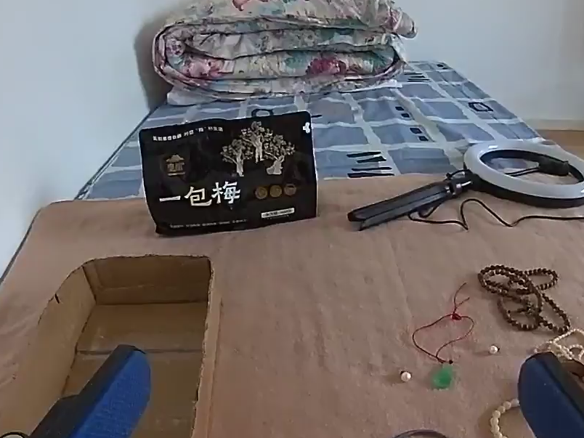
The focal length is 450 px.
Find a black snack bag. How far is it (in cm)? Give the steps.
Pixel: (213, 174)
Endpoints: (145, 181), (314, 165)
Size in pixels = √((314 − 145)² + (181 − 165)²) = 170 px
Real size ≈ 23.2 cm
Depth = focal length × real size / size in pixels = 450 × 23.2 / 170 = 61.4 cm
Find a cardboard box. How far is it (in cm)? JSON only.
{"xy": [152, 303], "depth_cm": 47.7}
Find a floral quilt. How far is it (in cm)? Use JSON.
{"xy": [293, 37], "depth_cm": 116.5}
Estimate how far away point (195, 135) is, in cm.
56.5
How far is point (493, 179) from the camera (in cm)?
67.8
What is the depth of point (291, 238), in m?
0.60
